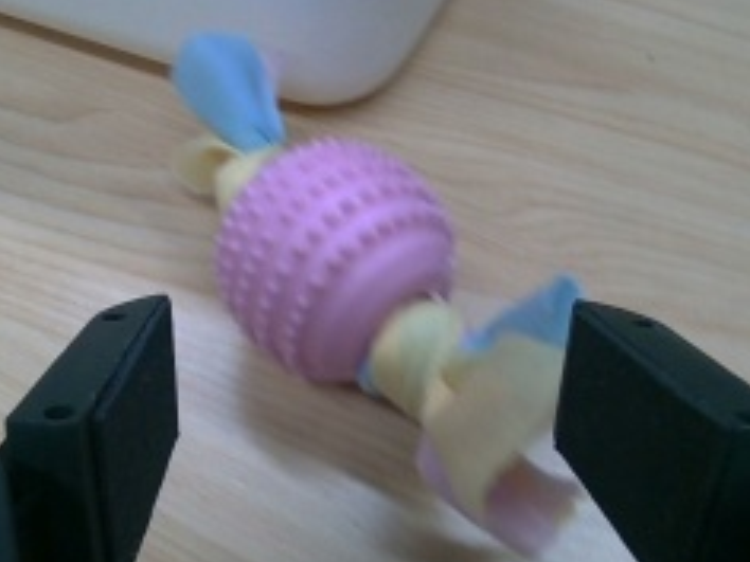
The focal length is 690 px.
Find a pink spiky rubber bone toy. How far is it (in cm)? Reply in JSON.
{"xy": [338, 255], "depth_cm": 14.3}
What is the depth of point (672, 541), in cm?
7.7
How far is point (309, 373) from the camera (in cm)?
16.0
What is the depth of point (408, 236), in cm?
14.7
